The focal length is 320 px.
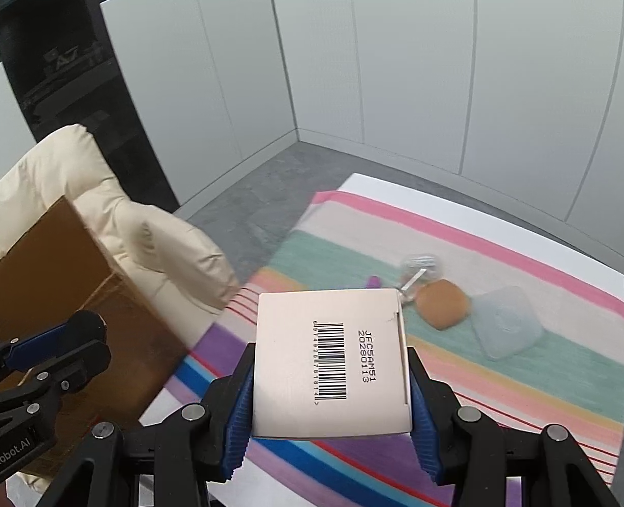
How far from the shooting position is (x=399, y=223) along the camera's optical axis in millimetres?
467

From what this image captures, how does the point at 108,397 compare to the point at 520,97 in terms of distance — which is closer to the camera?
the point at 108,397

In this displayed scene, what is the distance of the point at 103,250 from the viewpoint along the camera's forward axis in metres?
0.273

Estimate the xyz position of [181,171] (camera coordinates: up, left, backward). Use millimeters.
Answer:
(347, 547, -1204)

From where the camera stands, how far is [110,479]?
0.147ft

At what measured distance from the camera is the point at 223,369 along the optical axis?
1.136 feet

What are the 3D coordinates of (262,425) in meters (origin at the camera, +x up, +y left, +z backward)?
(-0.053, 0.016, -0.086)

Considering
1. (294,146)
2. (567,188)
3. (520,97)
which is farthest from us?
(294,146)

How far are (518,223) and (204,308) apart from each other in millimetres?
1146

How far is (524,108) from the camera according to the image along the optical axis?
76.5cm

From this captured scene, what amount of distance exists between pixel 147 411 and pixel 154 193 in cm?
103.9

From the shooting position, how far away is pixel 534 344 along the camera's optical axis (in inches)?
11.79

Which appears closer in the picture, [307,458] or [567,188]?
[307,458]

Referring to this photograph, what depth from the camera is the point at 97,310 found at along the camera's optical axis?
240 mm

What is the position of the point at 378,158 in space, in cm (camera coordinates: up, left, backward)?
(43.7, -29.8, -137.1)

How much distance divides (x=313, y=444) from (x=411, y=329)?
173mm

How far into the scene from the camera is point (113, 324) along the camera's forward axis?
10.30 inches

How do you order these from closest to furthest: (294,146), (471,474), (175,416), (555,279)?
(471,474) < (175,416) < (555,279) < (294,146)

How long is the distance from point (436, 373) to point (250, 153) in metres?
1.374

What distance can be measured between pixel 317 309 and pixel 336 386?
2.7cm

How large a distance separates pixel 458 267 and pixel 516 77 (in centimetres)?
79.1

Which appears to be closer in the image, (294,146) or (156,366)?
(156,366)

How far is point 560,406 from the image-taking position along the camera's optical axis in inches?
9.45
